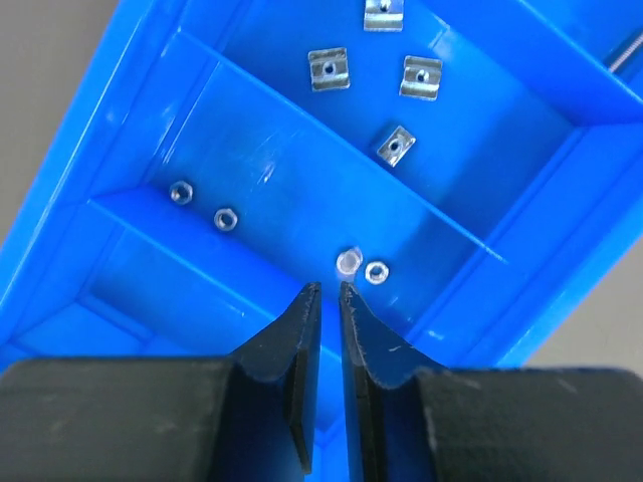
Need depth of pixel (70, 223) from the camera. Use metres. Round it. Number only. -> 0.17
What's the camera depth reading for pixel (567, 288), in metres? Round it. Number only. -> 0.15
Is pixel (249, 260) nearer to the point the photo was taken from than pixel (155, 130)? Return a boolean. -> false
